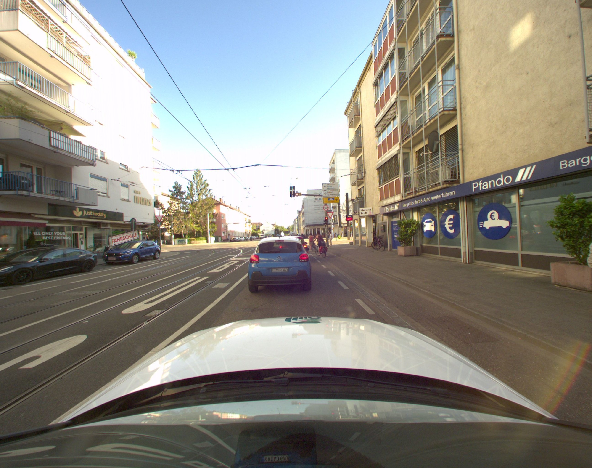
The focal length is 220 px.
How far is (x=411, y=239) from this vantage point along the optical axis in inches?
458

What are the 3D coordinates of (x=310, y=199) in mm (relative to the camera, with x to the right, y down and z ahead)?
(3546, -10855, 74112)

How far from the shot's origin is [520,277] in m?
5.65

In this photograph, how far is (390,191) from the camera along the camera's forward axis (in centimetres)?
1307

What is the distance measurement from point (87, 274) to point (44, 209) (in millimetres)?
6500

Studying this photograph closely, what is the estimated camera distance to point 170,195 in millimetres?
59410

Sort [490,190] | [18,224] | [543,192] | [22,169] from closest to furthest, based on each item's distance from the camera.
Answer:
[490,190]
[543,192]
[18,224]
[22,169]

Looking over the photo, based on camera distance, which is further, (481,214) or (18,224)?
(18,224)

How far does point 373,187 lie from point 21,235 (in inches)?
889

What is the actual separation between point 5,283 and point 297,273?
39.0ft

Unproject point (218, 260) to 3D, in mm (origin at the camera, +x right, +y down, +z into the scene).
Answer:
(-5089, 1735, 13888)

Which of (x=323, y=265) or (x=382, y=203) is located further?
(x=382, y=203)

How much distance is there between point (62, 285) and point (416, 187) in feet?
51.3

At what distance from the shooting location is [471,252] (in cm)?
812

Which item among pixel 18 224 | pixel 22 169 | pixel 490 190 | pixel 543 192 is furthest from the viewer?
pixel 22 169

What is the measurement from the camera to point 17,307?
543cm

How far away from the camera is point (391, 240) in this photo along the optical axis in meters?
14.7

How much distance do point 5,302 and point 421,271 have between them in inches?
472

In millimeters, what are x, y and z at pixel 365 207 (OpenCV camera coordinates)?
(5563, -2147, 18962)

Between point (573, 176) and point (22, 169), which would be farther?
point (22, 169)

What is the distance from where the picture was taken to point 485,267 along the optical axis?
23.1ft

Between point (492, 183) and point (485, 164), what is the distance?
1.17 metres

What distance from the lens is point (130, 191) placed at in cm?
2090
